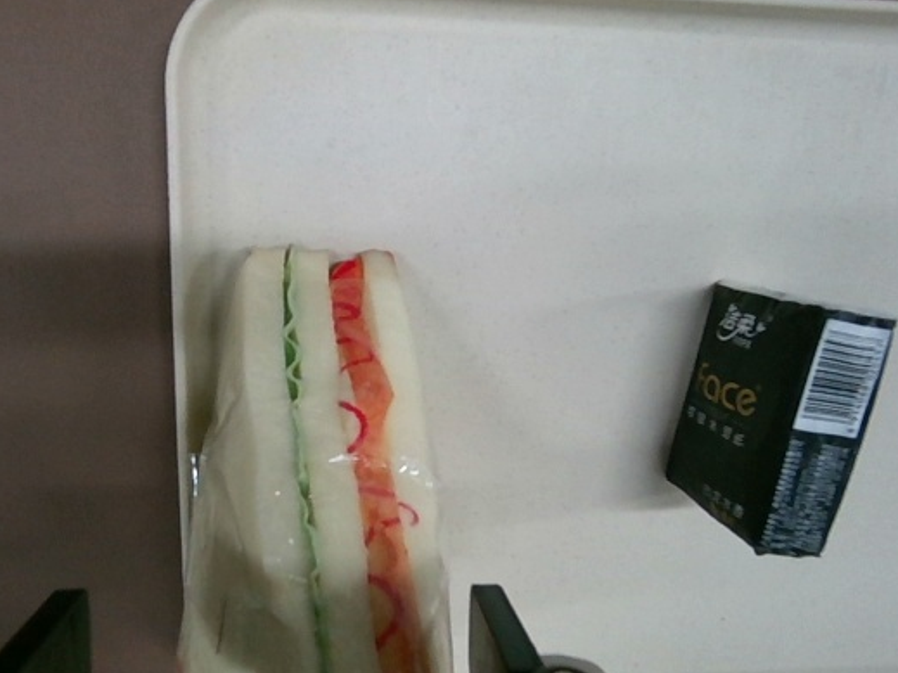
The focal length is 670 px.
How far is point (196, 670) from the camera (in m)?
0.163
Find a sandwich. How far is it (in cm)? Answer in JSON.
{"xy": [319, 516], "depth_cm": 15.8}
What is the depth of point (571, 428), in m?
0.241
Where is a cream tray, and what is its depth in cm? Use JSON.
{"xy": [544, 170], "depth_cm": 22.1}
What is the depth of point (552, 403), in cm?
23.8
